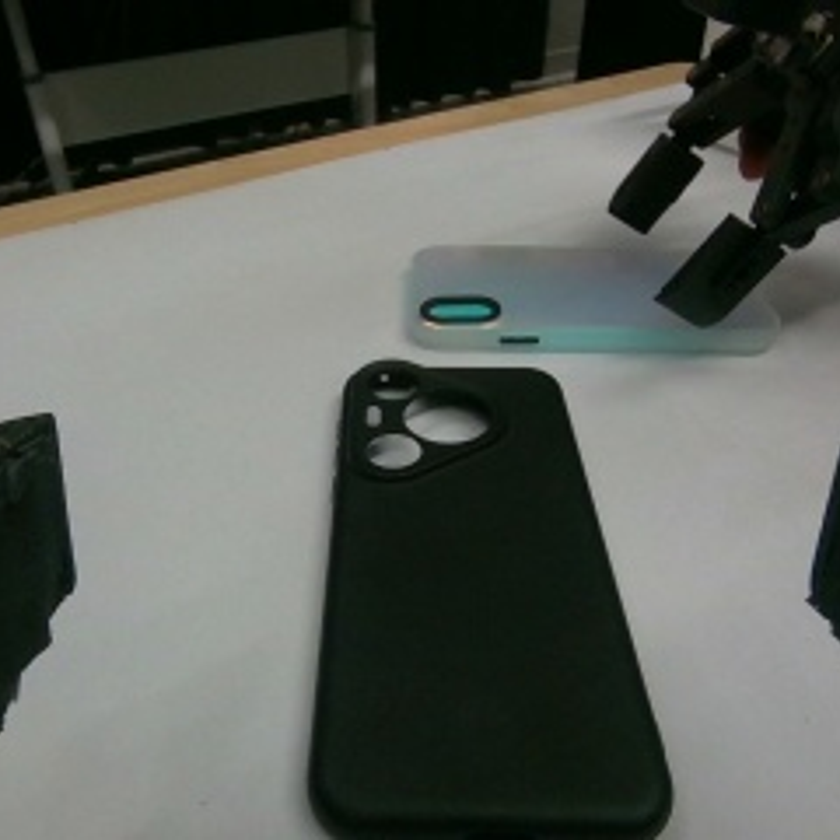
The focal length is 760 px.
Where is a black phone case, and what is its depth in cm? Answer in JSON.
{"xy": [488, 733], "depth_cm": 16.8}
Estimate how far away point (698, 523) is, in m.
0.231
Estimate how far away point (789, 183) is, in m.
0.245
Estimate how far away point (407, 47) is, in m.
2.382
